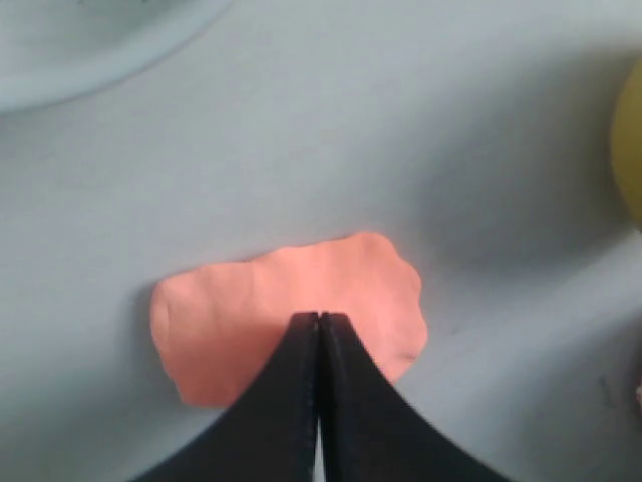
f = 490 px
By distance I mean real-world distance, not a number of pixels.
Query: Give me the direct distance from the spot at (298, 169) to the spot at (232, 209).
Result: about 0.021 meters
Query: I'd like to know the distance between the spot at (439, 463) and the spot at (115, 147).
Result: about 0.107 meters
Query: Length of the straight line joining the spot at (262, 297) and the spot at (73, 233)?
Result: about 0.053 meters
